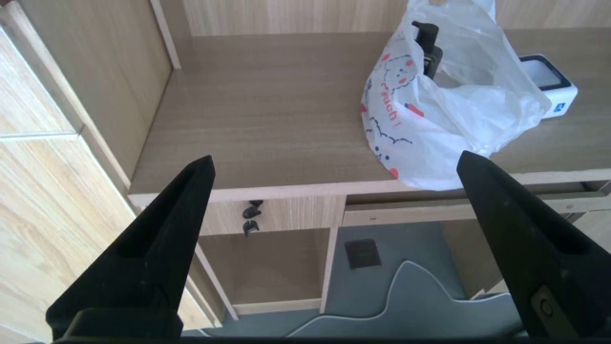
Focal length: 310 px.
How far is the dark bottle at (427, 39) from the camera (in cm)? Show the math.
Actual span ≈ 8.2 cm
Opposite edges: (424, 22), (435, 72)
Apparent span = √((435 − 424)² + (72 − 22)²) = 51 px
Depth = focal length × actual span ÷ apparent span = 310 × 8.2 ÷ 51 = 49.8 cm
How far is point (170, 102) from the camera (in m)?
0.569
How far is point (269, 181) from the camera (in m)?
0.460
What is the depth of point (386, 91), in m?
0.444
